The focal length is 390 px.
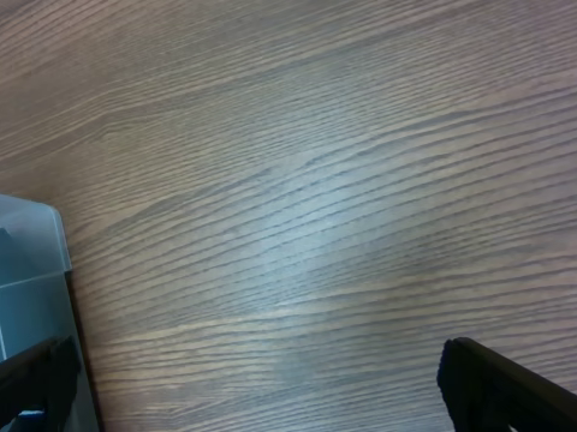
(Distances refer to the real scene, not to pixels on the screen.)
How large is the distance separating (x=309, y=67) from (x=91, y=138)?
0.227 metres

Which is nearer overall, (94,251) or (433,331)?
(433,331)

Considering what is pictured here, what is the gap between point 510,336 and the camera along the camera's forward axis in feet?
1.040

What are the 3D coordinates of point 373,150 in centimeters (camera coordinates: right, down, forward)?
(7.2, -5.6, 33.9)

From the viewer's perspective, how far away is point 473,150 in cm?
32.8

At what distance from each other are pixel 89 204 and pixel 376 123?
0.287 meters

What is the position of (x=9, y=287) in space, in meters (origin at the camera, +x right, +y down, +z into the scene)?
(-0.222, 0.057, 0.292)

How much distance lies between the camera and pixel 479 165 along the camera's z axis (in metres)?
0.327

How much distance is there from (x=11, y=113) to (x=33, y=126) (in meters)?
0.033

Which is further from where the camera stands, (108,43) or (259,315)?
(108,43)

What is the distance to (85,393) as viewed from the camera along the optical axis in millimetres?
354

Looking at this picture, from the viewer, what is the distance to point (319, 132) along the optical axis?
0.347m

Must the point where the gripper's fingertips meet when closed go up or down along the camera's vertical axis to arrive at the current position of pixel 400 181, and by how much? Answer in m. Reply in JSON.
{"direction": "up", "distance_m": 0.063}

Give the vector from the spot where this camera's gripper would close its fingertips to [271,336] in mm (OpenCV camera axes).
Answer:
(-8, 72, 250)

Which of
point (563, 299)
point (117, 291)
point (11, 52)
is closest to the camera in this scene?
point (563, 299)

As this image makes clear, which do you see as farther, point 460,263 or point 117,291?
point 117,291

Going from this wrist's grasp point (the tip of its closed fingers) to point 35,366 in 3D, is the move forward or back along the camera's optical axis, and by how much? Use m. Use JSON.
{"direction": "back", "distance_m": 0.020}

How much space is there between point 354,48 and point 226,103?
12.4 centimetres

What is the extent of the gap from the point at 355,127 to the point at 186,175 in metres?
0.160

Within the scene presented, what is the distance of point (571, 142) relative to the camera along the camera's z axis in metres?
0.317

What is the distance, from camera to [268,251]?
0.349 metres

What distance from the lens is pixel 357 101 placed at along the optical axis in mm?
343

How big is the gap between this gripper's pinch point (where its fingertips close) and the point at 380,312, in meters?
0.256

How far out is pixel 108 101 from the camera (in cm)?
38.0

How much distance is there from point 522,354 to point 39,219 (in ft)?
1.416

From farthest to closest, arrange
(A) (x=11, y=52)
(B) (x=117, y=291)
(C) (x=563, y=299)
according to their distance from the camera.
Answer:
(A) (x=11, y=52)
(B) (x=117, y=291)
(C) (x=563, y=299)

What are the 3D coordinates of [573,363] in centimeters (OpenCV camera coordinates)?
(21.5, 11.1, 31.0)
